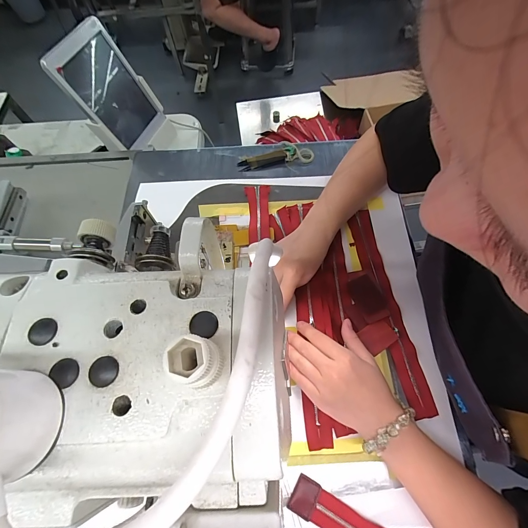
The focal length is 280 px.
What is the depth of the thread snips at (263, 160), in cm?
50.4
